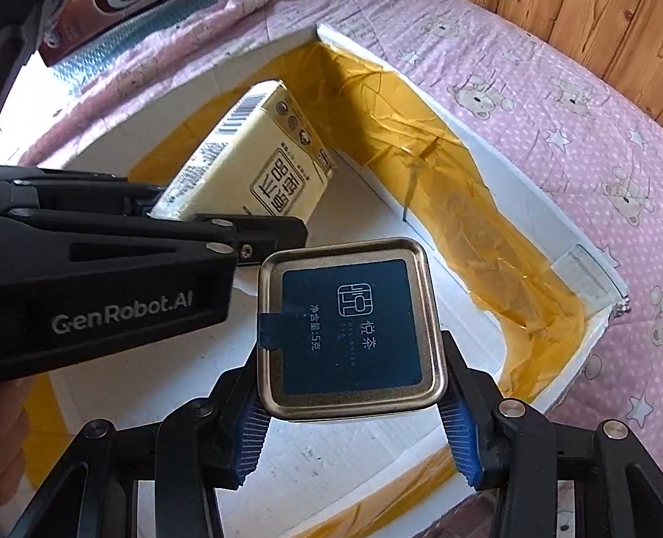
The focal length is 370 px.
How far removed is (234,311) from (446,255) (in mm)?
149

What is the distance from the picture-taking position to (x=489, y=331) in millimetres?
228

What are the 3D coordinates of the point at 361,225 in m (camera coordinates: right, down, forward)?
(0.022, -0.032, 0.266)

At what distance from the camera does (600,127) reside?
296 mm

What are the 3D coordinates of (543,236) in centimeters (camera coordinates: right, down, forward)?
(9.4, -1.3, 14.2)

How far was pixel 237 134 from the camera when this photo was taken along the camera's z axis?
5.02 inches

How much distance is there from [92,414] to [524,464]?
285 millimetres

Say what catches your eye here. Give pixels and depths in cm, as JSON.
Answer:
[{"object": "dark blue label", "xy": [350, 328], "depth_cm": 9.3}, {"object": "tissue pack", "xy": [249, 165], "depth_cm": 13.2}, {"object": "pink bear-print quilt", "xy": [653, 174], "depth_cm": 26.9}]

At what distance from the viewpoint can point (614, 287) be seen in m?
0.11

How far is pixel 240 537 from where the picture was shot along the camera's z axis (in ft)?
0.61

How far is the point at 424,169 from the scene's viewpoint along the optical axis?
0.656 ft

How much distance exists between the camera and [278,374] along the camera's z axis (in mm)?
91

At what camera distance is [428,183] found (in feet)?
0.67

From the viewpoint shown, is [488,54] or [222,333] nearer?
[222,333]

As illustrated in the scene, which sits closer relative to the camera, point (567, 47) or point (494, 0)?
point (567, 47)

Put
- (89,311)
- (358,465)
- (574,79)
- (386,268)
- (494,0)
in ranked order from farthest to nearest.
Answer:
1. (494,0)
2. (574,79)
3. (358,465)
4. (386,268)
5. (89,311)

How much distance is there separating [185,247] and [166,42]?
411 millimetres

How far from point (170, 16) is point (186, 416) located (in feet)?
1.95
